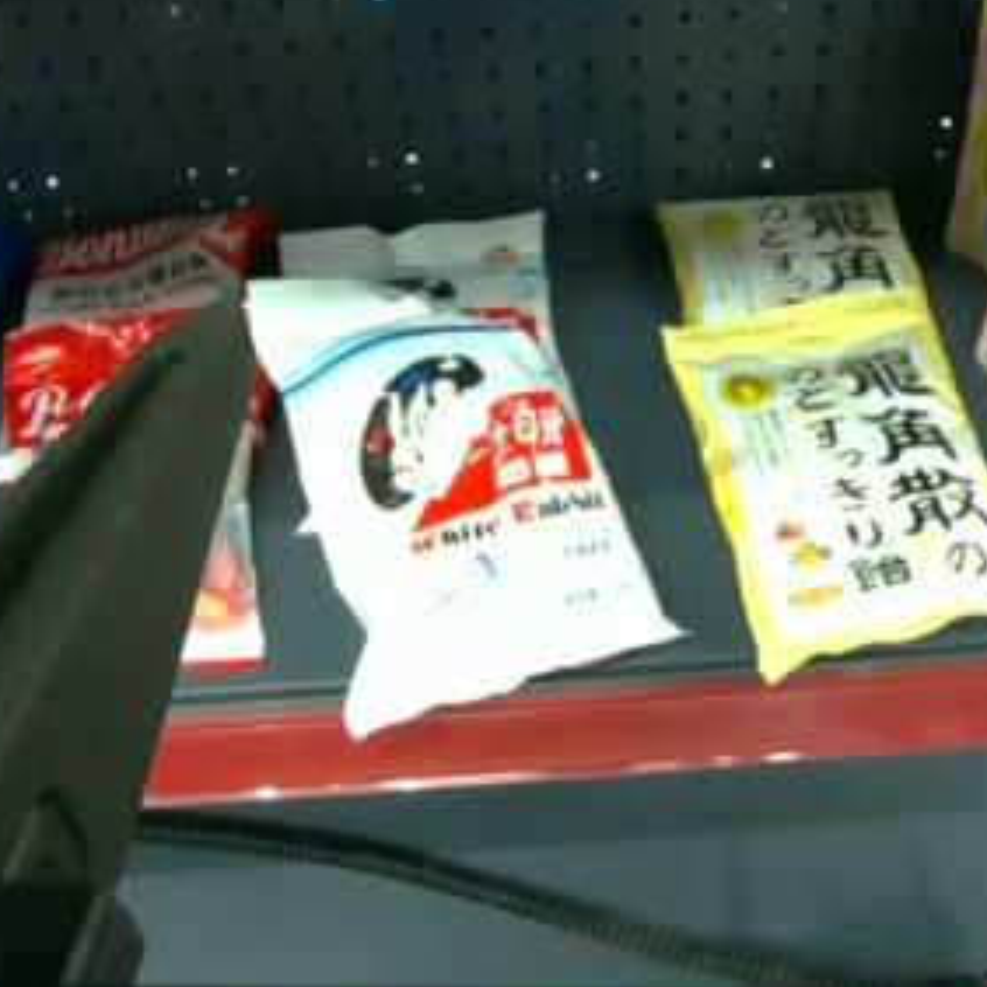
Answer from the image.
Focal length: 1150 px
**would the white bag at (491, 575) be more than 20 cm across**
No.

